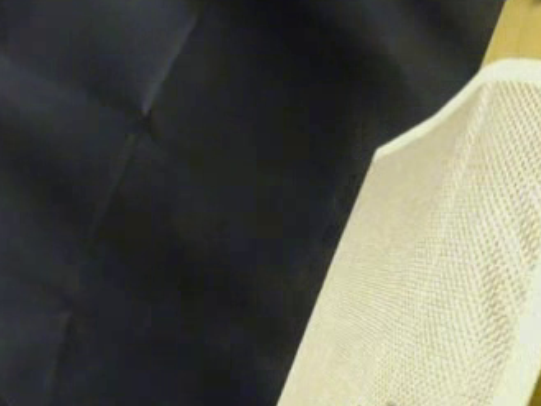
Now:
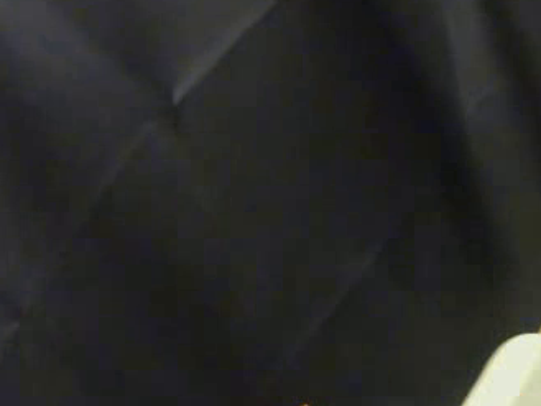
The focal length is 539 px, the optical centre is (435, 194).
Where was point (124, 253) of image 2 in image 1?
[140, 235]
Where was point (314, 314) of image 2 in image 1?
[304, 255]
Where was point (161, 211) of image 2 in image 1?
[159, 196]
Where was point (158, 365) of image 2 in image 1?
[188, 318]
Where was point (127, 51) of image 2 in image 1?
[99, 86]
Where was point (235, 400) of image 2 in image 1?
[258, 337]
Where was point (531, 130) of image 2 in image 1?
[454, 63]
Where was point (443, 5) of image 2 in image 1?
out of view
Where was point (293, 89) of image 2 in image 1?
[235, 80]
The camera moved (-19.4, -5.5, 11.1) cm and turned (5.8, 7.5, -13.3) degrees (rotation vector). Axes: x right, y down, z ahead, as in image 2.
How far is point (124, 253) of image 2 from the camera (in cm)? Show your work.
Same point in image 1: (140, 235)
Lens distortion: too large to triangulate
Estimated depth ≈ 56.6 cm
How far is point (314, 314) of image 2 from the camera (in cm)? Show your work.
Same point in image 1: (304, 255)
Lens distortion: too large to triangulate
Estimated depth ≈ 71.5 cm
